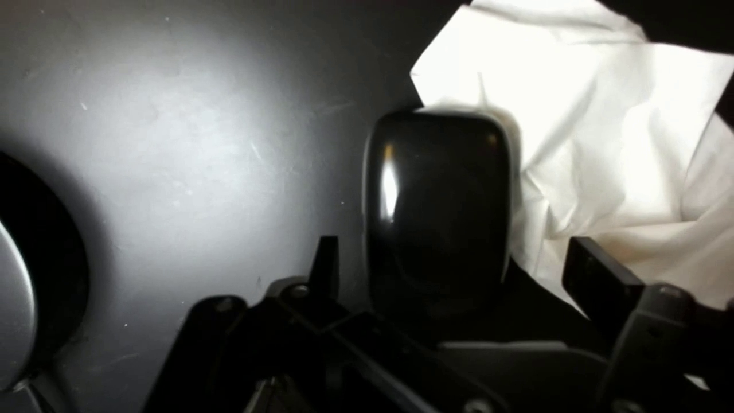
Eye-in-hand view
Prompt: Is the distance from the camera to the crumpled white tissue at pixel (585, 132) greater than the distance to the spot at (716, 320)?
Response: Yes

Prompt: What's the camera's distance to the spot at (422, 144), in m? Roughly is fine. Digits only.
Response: 0.15

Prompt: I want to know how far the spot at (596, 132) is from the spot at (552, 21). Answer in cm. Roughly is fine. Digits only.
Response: 5

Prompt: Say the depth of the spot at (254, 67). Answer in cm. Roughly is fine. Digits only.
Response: 17

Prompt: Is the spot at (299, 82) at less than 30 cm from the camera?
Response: Yes

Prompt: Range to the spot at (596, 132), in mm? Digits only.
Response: 175

